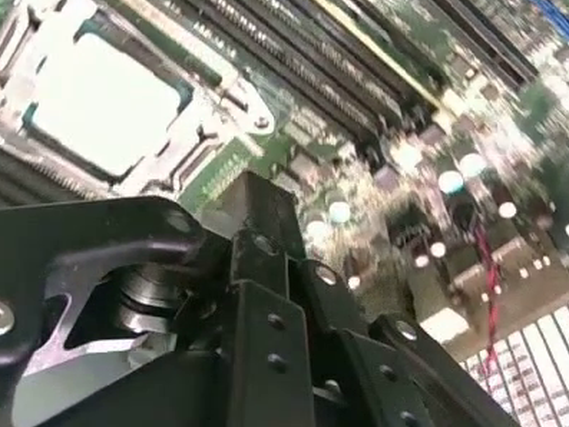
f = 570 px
<question>What is the depth value of the spot at pixel 181,334?</question>
<answer>11.3 centimetres</answer>
<question>The spot at pixel 341,25 is how far from the camera?</question>
<answer>18.5 centimetres</answer>
<question>Depth estimate for the spot at pixel 455,151, please.</question>
<answer>21.5 centimetres</answer>
<question>As seen in the photo, which lies farther from the camera: the spot at pixel 197,131 or the spot at pixel 280,284?</question>
<answer>the spot at pixel 197,131</answer>
<question>Could you estimate how far the spot at pixel 271,108 is from the camera?</question>
<answer>20.3 centimetres</answer>
<question>Tell me the distance from the viewpoint to the spot at pixel 512,199.</question>
<answer>21.9 centimetres</answer>
